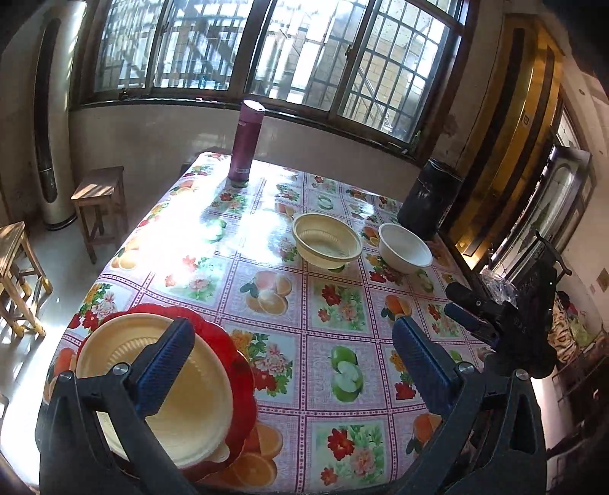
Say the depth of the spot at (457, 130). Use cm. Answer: 115.6
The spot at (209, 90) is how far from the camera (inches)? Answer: 45.5
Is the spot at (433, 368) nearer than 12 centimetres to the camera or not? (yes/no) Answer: Yes.
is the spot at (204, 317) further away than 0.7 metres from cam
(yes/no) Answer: No.
